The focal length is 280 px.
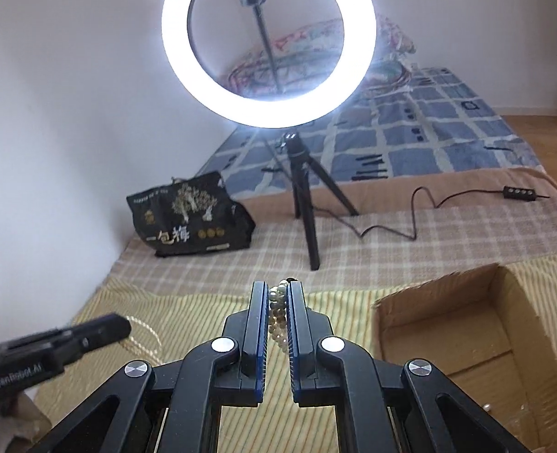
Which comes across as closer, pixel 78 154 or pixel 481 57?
pixel 78 154

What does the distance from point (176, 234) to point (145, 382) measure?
49.2 centimetres

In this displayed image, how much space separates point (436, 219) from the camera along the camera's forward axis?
1.344 ft

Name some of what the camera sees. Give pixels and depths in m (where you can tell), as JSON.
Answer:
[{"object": "thin pearl strand", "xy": [145, 332]}, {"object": "box", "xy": [490, 325], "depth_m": 0.246}, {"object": "cloth", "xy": [191, 325], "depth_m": 0.407}]

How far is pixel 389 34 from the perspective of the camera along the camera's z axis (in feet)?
2.48

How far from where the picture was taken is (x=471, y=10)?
0.85 meters

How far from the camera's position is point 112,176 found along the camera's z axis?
61.5cm

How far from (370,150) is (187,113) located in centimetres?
61.9

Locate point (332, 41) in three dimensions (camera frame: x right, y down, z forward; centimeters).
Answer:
(19.2, -64.7, 82.8)

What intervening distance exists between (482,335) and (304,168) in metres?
0.32

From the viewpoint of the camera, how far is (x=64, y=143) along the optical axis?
47.8 cm

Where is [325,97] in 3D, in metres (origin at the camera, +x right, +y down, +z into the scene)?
(0.055, -0.150, 0.304)

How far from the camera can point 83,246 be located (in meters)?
0.53

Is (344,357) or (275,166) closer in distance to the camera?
(344,357)

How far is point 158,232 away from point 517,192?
682mm

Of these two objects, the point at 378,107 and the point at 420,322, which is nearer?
the point at 420,322

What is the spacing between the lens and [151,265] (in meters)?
0.56

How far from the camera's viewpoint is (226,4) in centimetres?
109.2
